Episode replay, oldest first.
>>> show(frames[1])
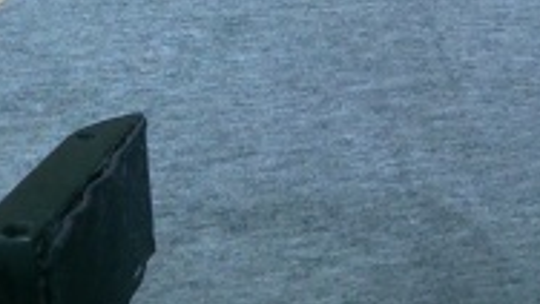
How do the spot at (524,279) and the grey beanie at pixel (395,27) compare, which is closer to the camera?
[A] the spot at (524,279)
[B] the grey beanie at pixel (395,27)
A
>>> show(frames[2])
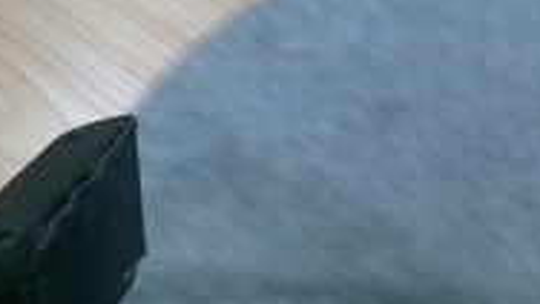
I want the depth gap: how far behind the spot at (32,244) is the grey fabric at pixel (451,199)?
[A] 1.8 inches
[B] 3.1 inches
B
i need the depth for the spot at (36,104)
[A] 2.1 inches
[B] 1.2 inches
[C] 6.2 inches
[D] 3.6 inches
C
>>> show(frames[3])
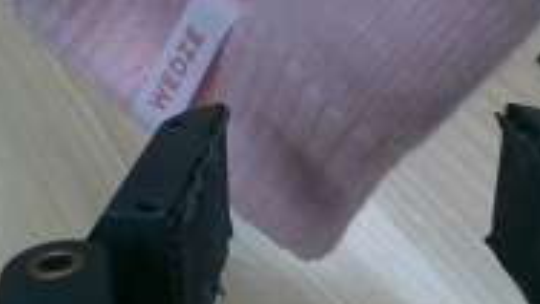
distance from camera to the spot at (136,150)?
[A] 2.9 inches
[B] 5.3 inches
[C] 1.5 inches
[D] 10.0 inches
D
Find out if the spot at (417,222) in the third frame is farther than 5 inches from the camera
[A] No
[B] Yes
B
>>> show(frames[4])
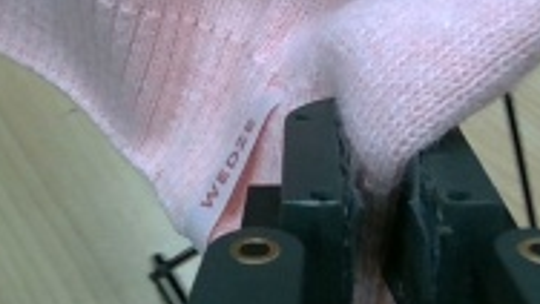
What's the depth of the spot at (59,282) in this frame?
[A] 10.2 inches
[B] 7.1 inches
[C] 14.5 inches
C
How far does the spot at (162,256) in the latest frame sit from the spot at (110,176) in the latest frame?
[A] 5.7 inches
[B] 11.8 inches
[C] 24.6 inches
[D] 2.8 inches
D
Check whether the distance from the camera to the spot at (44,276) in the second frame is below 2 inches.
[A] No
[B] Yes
A
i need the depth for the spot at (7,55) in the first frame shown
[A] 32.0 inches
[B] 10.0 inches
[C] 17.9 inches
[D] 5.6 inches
D
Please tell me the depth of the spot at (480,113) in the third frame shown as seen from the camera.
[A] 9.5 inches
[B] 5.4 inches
A
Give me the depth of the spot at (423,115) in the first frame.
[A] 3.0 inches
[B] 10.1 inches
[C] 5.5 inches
C
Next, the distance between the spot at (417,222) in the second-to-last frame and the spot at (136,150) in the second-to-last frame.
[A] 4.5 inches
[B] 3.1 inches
A
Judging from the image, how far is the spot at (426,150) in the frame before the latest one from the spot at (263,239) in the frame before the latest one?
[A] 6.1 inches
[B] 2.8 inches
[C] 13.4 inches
B
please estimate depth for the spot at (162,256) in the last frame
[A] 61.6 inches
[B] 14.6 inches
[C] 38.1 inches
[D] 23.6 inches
B
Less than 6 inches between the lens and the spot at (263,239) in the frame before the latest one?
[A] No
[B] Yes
A
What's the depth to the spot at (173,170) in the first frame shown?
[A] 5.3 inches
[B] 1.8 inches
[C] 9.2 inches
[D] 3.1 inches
A
